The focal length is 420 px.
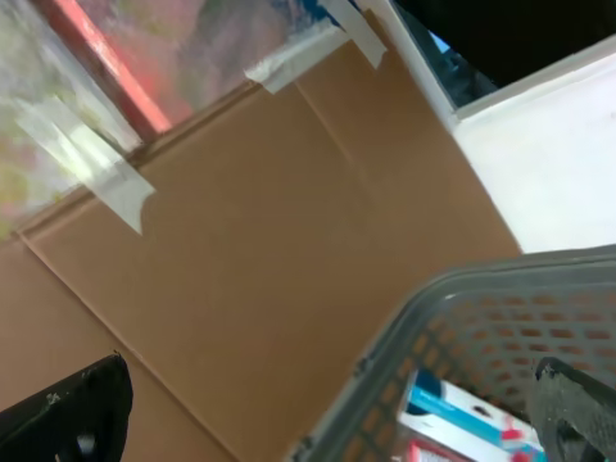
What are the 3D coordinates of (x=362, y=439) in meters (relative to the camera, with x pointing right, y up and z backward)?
(0.059, -0.223, -0.441)

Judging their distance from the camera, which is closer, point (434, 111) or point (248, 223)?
point (248, 223)

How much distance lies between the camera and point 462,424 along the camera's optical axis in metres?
0.479

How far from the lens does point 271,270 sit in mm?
535

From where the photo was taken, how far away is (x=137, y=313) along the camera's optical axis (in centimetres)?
45.3

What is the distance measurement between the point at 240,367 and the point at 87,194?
0.256 meters

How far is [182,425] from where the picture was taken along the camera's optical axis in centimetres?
46.5

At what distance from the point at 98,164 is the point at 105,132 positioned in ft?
0.118

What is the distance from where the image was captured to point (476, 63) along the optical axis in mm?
669

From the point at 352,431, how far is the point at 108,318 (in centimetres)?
28.0

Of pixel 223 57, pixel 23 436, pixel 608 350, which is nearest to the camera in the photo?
pixel 23 436

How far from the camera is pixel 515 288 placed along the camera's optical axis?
0.445 m

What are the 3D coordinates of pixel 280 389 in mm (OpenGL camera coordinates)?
(-34, -199, -524)

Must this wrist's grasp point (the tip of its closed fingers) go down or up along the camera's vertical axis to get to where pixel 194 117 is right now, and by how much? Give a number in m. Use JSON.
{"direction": "up", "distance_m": 0.166}

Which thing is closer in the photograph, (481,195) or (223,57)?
(223,57)

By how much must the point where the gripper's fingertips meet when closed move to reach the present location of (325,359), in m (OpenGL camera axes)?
(0.020, -0.140, -0.465)

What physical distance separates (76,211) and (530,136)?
63.1cm

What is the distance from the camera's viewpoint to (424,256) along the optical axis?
0.672 meters

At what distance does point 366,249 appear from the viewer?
2.012 ft

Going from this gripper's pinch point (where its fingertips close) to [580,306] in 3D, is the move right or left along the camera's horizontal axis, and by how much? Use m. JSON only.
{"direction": "right", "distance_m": 0.267}

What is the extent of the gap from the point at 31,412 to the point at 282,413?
0.493 metres

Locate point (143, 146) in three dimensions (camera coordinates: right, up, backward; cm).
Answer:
(-18.0, 9.2, -46.5)

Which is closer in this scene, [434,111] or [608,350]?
[608,350]

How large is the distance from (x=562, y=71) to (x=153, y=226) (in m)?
0.571

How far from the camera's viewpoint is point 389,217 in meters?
0.641

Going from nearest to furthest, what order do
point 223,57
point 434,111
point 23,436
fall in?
1. point 23,436
2. point 223,57
3. point 434,111

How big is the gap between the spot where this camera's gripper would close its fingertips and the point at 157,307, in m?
0.407
